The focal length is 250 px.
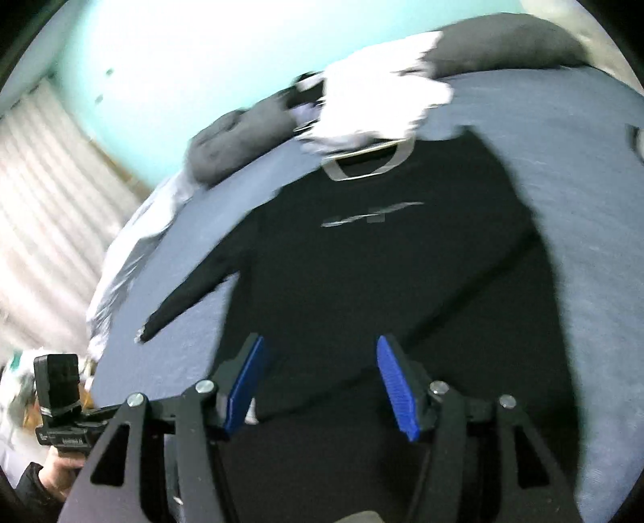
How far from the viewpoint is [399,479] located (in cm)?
13.0

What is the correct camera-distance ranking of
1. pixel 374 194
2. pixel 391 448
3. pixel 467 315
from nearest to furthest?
pixel 391 448
pixel 467 315
pixel 374 194

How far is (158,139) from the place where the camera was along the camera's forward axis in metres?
1.226

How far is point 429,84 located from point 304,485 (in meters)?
0.799

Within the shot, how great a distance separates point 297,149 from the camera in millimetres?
687

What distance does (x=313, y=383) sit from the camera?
0.226 m

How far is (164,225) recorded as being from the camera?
1.038 metres

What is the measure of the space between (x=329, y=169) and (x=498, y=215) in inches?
13.20

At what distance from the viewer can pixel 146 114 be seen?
1.053 meters

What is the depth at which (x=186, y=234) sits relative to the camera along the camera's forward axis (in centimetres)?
79.1

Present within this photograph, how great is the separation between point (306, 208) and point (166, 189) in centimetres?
122.8

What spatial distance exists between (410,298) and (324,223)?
0.644 ft

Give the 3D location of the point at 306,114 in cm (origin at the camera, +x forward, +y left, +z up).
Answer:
(69.6, 5.1, 53.9)

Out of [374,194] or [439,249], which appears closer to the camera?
[439,249]

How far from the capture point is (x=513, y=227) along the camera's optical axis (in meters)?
0.186

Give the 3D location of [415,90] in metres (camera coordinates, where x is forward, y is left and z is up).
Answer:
(0.463, -0.240, 0.475)

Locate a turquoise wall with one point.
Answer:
[192,72]

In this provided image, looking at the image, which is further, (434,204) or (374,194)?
(374,194)
